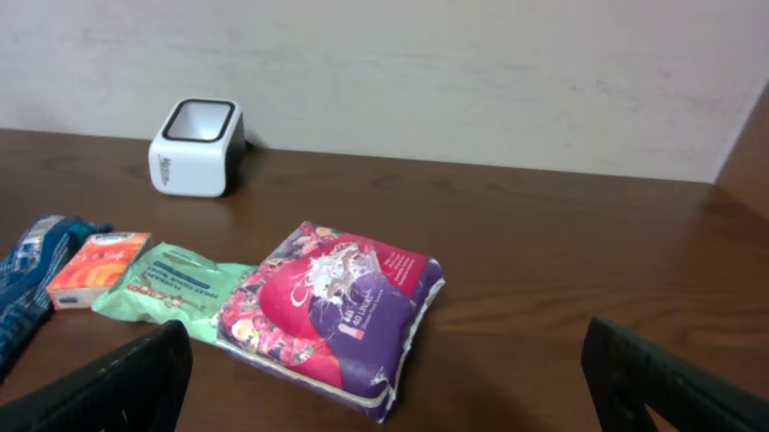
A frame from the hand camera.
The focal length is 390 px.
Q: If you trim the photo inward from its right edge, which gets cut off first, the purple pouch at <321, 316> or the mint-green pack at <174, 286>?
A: The purple pouch.
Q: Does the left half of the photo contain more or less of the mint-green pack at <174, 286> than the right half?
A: More.
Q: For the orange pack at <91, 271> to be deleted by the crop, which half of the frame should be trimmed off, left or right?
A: Left.
